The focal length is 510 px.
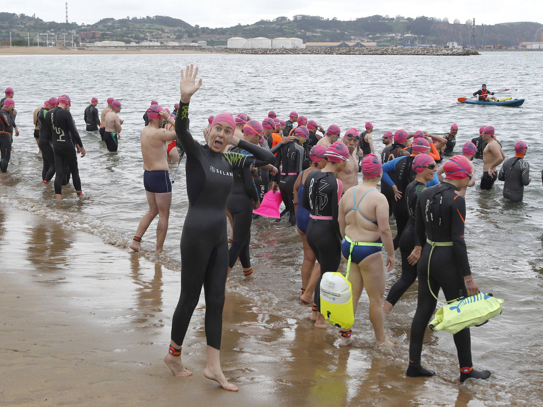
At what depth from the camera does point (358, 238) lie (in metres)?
5.15

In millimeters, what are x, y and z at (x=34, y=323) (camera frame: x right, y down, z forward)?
(-2166, 1095, 4601)

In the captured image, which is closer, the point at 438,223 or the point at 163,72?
the point at 438,223

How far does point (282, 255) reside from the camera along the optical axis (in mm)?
8598

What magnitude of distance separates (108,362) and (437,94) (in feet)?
138

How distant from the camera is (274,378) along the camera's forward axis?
424 cm

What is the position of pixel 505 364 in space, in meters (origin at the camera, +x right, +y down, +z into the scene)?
(2.43, 1.67, 5.29)

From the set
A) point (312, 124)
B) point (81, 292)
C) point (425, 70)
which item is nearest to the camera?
point (81, 292)

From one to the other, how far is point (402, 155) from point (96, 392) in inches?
254

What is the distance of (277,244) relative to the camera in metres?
9.22

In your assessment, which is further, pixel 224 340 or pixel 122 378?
pixel 224 340

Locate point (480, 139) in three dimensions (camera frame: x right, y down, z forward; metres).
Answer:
(6.47, -1.99, 15.83)

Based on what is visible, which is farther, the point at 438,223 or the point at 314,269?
the point at 314,269

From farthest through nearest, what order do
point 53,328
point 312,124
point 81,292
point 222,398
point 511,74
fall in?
point 511,74
point 312,124
point 81,292
point 53,328
point 222,398

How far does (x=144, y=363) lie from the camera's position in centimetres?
412

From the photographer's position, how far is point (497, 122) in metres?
27.3

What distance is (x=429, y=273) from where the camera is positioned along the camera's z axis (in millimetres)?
4702

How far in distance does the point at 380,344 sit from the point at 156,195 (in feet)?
13.2

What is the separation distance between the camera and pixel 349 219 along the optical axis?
5.21 metres

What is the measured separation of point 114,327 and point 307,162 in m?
6.06

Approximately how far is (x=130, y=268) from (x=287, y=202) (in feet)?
12.5

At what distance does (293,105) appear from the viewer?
113 ft

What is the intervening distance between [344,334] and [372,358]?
411mm
